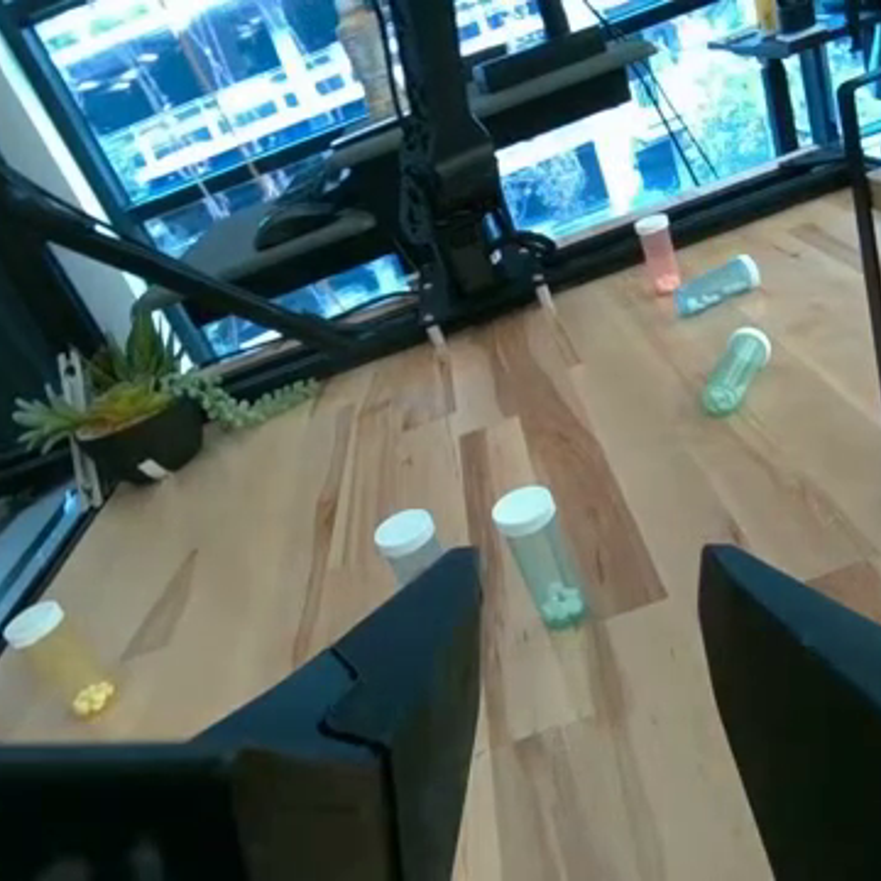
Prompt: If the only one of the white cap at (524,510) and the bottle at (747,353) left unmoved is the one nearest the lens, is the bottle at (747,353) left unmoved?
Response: no

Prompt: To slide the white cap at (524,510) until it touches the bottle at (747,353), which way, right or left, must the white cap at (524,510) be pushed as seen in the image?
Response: right

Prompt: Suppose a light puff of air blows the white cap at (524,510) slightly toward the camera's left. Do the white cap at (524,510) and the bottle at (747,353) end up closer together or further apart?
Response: further apart

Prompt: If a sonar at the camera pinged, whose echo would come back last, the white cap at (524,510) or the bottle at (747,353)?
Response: the bottle

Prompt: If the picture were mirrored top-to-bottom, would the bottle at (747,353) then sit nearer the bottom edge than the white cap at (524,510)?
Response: yes

